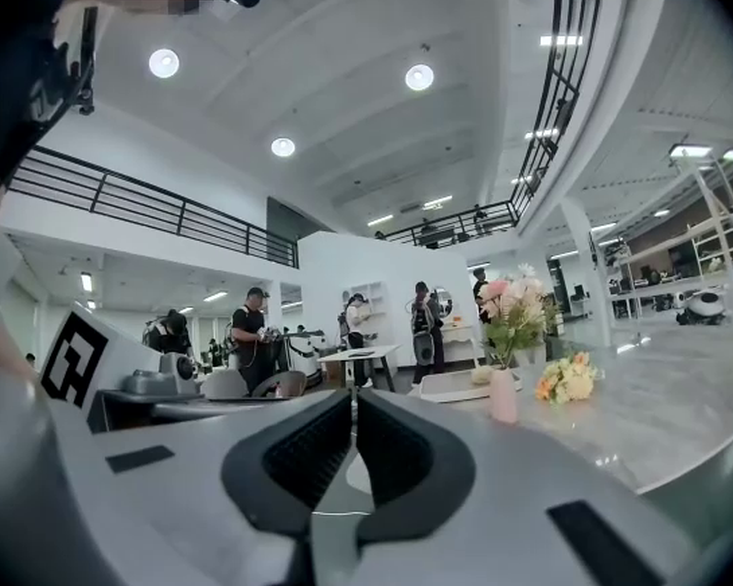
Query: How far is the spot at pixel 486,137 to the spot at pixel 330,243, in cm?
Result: 507.2 cm
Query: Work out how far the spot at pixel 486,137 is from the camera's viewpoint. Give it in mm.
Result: 4215 mm
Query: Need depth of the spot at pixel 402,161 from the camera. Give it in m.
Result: 5.634 m
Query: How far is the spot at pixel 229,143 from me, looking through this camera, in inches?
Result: 145.1 in
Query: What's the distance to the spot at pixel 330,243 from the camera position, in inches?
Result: 184.5 in
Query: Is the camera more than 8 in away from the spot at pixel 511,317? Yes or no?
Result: yes
